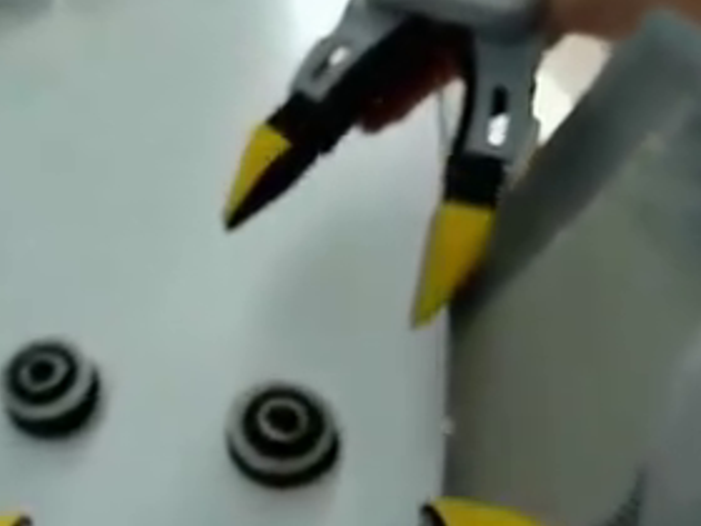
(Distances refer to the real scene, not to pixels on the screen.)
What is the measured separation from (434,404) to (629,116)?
0.554 ft

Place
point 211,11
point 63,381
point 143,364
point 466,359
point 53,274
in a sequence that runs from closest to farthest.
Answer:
point 63,381
point 143,364
point 53,274
point 466,359
point 211,11

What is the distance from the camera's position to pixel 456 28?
0.721 feet

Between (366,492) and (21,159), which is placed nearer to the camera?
(366,492)

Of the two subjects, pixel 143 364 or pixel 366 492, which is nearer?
pixel 366 492

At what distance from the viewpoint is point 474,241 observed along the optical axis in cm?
19.7

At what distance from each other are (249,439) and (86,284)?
12.9 centimetres

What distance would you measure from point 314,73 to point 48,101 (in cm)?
29.8

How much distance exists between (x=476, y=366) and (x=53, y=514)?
0.23 metres

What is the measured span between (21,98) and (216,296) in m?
0.31

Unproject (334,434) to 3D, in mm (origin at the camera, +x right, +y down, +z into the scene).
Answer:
(-4, 66, 201)

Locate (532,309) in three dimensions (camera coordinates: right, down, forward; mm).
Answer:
(101, 24, 281)

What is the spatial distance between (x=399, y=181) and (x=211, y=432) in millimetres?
219

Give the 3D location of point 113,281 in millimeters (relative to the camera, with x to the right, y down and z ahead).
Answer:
(-121, 10, 256)

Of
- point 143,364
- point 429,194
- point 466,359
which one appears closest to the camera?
point 143,364

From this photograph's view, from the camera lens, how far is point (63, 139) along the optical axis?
1.150ft

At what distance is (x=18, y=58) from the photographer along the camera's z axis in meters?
0.46

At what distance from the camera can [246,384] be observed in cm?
22.6

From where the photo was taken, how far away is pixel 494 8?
0.19 metres

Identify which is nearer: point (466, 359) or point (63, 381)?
point (63, 381)

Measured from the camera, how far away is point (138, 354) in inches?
8.90

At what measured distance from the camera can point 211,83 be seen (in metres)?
0.44

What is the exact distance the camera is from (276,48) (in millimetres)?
520
